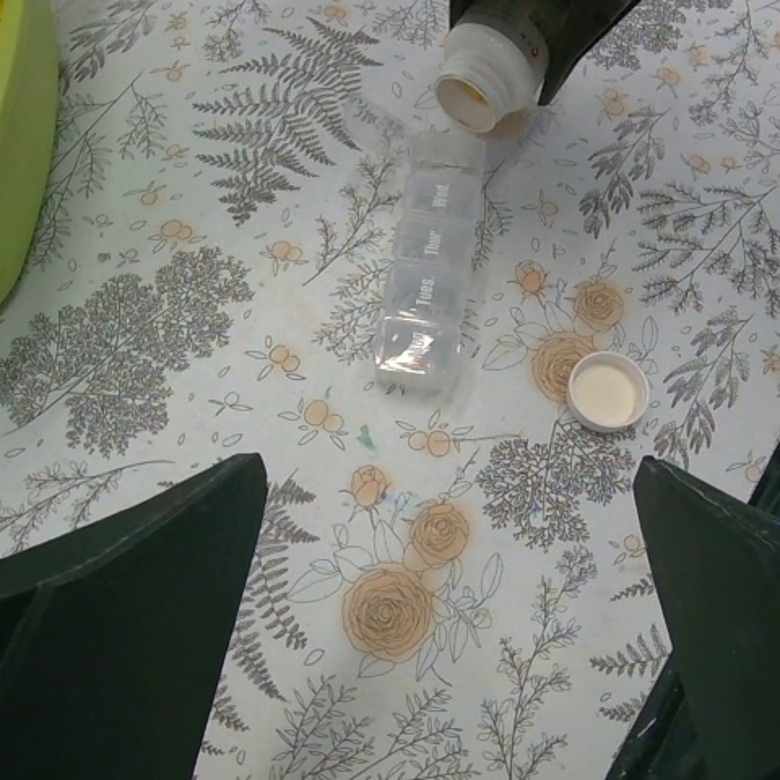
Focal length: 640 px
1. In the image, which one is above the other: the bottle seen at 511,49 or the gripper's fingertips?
The bottle seen at 511,49.
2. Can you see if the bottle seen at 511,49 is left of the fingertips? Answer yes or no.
No.
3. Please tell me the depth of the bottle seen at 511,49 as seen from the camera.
About 29.2 cm.
